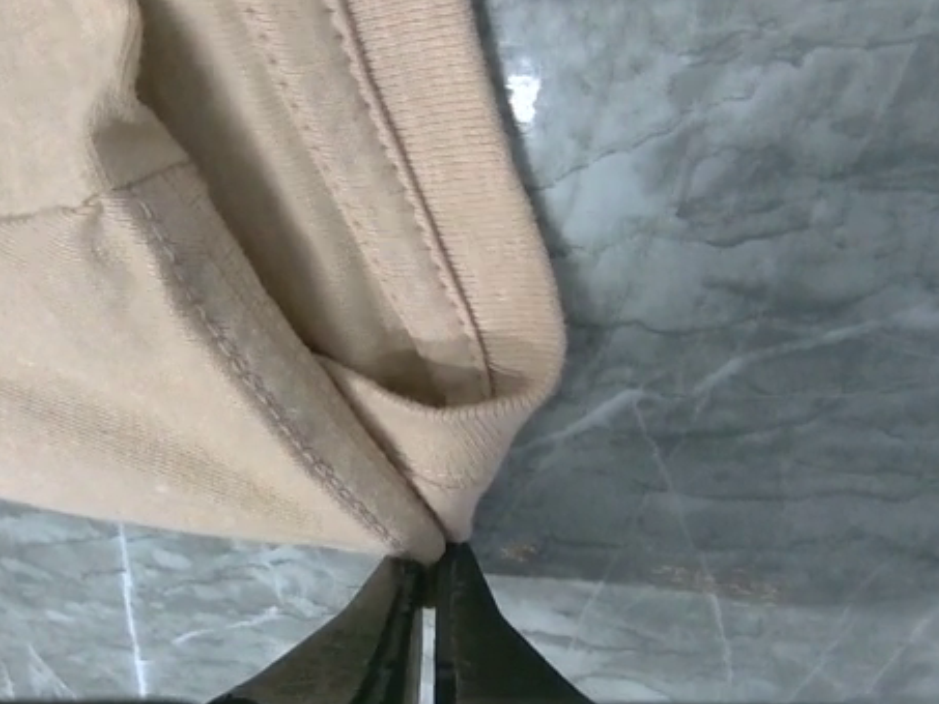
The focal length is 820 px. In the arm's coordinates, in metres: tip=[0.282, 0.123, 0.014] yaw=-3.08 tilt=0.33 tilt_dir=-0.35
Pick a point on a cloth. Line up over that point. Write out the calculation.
Cloth: pixel (162, 245)
Going straight down, the gripper lands at: (432, 558)
Offset right in the image ≈ -0.033 m
Offset up in the image ≈ 0.063 m
Image right, in the arm's axes = (cos(yaw), sin(yaw)) = (cos(-3.08), sin(-3.08)) = (-0.998, -0.062)
Image up, in the arm's axes = (-sin(yaw), cos(yaw)) = (0.062, -0.998)
Move = offset right · image right + offset up · image up = -0.033 · (-0.998, -0.062) + 0.063 · (0.062, -0.998) = (0.037, -0.061) m
Goal = tip + move = (0.282, 0.123) + (0.037, -0.061) = (0.319, 0.062) m
Distance to move = √(0.037² + (-0.061)²) = 0.071 m
Already lined up (within 0.02 m)? 0.071 ≥ 0.02, so no
